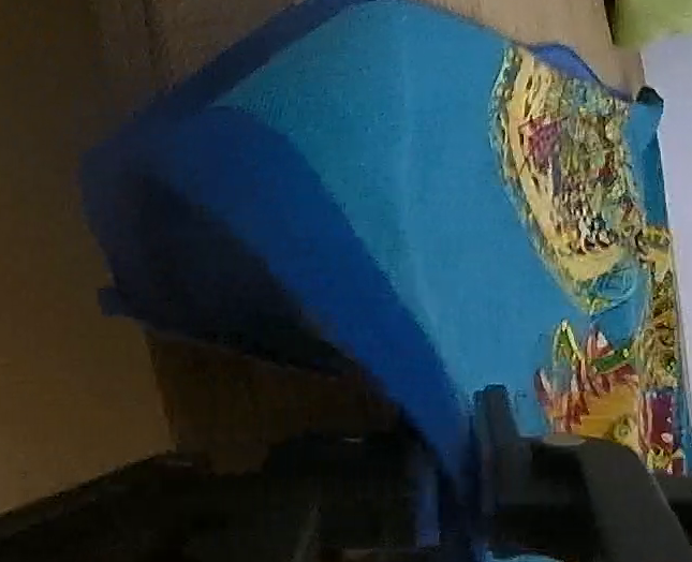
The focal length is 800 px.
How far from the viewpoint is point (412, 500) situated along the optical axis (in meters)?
0.102

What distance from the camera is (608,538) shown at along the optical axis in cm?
7.6

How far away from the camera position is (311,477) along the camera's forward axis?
0.318 ft

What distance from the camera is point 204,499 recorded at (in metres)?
0.089

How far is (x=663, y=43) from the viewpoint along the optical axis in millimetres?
950
